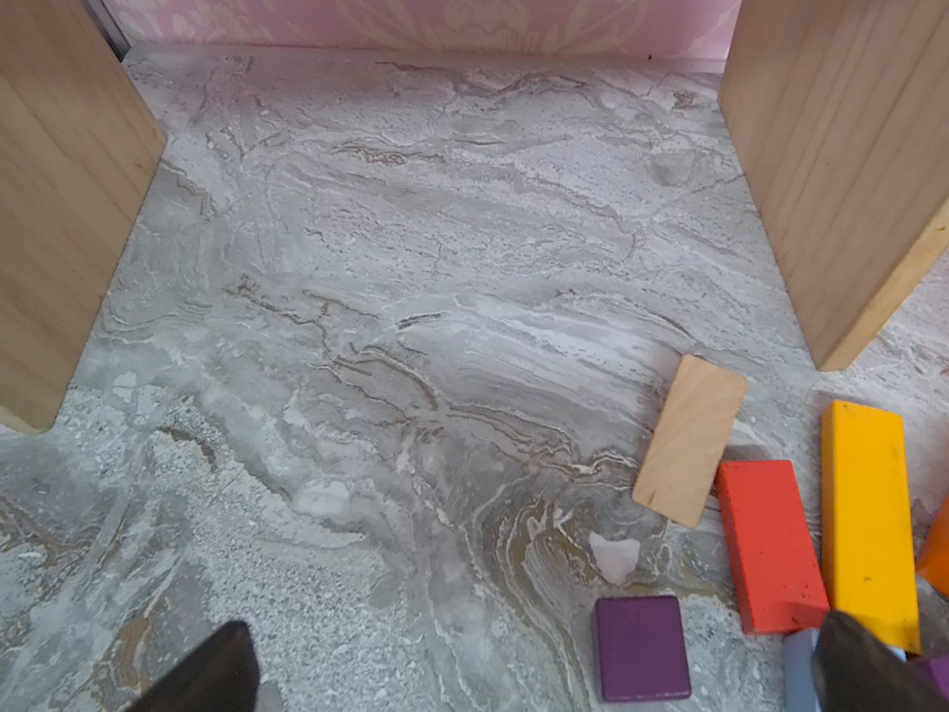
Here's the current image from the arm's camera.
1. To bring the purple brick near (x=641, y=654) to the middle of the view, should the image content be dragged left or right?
left
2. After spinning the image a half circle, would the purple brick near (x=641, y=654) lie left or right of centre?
left
